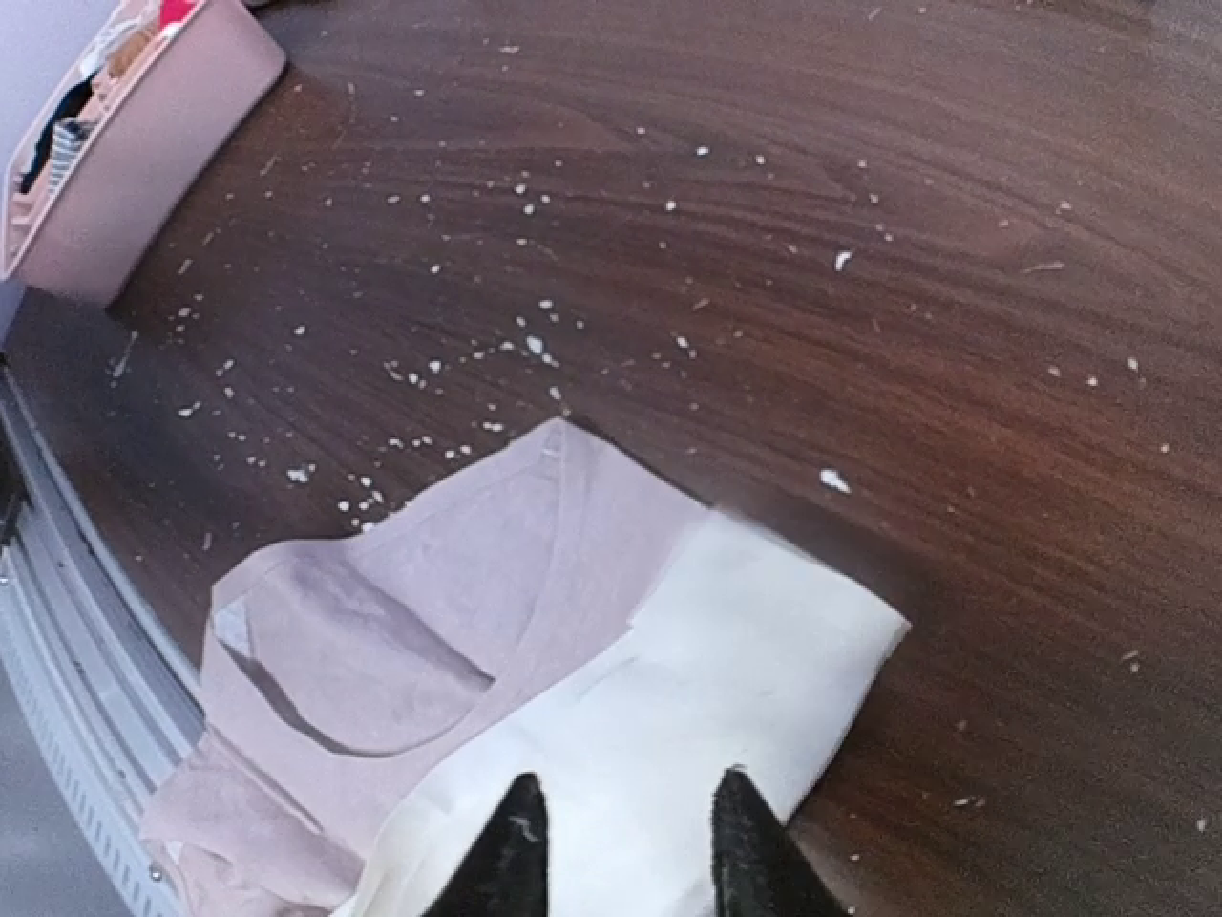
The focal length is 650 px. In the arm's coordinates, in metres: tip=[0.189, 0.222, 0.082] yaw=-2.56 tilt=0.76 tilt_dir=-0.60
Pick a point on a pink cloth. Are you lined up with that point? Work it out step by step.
Pink cloth: at (363, 654)
Where the gripper would land if it went straight down: (716, 741)
Gap right in the picture ≈ -0.121 m
Gap up in the picture ≈ 0.020 m
Picture right, in the arm's axes = (cos(yaw), sin(yaw)) = (cos(-2.56), sin(-2.56)) = (-0.836, -0.549)
Picture up, in the arm's axes = (-sin(yaw), cos(yaw)) = (0.549, -0.836)
Move = gap right · picture right + gap up · picture up = -0.121 · (-0.836, -0.549) + 0.020 · (0.549, -0.836) = (0.112, 0.050) m
Goal = tip + move = (0.189, 0.222) + (0.112, 0.050) = (0.301, 0.272) m
Length of the move = √(0.112² + 0.050²) = 0.123 m
Lined up (within 0.02 m)? 0.123 ≥ 0.02, so no
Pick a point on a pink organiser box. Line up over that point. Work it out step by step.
Pink organiser box: at (73, 243)
Where the gripper would land if it went straight down: (716, 741)
Gap right in the picture ≈ -0.360 m
Gap up in the picture ≈ 0.237 m
Picture right, in the arm's axes = (cos(yaw), sin(yaw)) = (cos(-2.56), sin(-2.56)) = (-0.836, -0.549)
Picture up, in the arm's axes = (-sin(yaw), cos(yaw)) = (0.549, -0.836)
Move = gap right · picture right + gap up · picture up = -0.360 · (-0.836, -0.549) + 0.237 · (0.549, -0.836) = (0.431, 0.000) m
Goal = tip + move = (0.189, 0.222) + (0.431, 0.000) = (0.620, 0.222) m
Length of the move = √(0.431² + 0.000²) = 0.431 m
Already lined up (within 0.02 m)? 0.431 ≥ 0.02, so no
